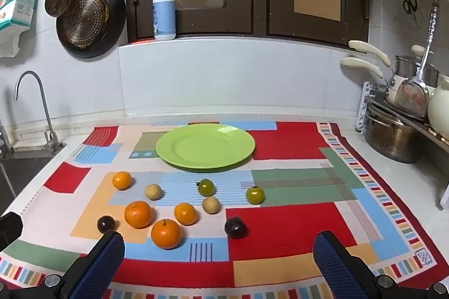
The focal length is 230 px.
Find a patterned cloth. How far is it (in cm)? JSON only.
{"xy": [290, 228], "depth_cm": 31.3}
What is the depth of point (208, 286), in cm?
23.6
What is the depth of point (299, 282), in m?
0.233
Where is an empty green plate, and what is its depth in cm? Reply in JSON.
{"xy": [205, 147], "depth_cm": 52.3}
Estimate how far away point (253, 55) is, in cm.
55.0
